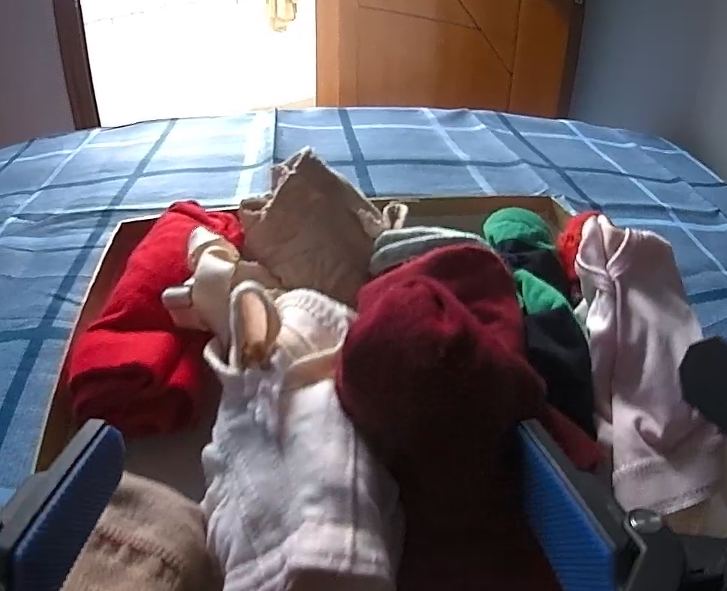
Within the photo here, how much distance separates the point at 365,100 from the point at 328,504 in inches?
51.79

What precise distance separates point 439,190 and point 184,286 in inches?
10.07

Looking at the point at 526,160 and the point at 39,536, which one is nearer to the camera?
the point at 39,536

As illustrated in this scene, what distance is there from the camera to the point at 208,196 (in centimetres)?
35.0

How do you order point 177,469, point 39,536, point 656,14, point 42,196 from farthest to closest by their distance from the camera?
point 656,14 > point 42,196 > point 177,469 > point 39,536

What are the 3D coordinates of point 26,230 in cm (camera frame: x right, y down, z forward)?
(-27.7, -5.5, 30.3)

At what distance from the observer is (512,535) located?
0.380ft

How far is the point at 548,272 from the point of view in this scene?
226 mm

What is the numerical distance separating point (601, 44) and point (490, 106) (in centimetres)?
28.2

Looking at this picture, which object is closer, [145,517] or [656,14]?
[145,517]

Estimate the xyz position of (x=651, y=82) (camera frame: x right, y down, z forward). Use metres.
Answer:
(0.522, -0.370, 0.631)

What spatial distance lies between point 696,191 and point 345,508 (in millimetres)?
586

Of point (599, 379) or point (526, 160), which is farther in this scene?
point (526, 160)

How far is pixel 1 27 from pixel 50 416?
1.215 meters

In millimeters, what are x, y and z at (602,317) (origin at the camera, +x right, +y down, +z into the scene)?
(100, 9, 172)

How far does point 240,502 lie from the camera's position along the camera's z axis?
0.398ft

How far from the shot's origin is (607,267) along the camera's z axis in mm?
177

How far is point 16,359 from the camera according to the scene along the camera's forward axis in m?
0.202

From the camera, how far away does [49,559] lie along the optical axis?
5.9cm

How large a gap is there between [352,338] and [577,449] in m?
0.081

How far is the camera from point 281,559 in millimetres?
104

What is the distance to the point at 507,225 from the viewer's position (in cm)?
24.7

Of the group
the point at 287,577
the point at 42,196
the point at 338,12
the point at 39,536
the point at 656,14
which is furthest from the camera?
the point at 338,12
